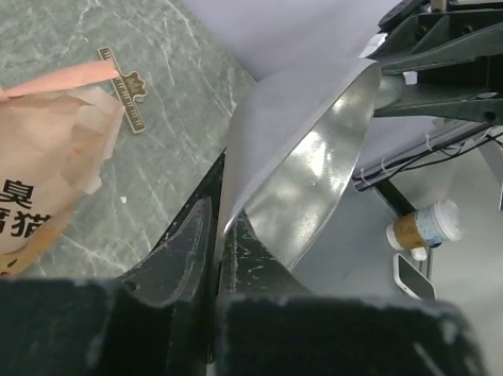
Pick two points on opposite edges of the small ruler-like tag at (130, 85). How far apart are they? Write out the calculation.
True span ≈ 4.6 cm
Edge pixels: (116, 92), (143, 80)
Apparent span = √((143 − 116)² + (92 − 80)²) = 30 px
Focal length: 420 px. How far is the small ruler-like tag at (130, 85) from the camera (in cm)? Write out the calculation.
Distance from the camera = focal length × true span / apparent span = 420 × 4.6 / 30 = 64.4 cm
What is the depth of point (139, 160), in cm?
60.9
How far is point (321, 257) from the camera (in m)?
0.766
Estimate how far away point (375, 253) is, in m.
0.882
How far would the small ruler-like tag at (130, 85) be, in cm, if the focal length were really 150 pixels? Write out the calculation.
Distance from the camera = focal length × true span / apparent span = 150 × 4.6 / 30 = 23.0 cm
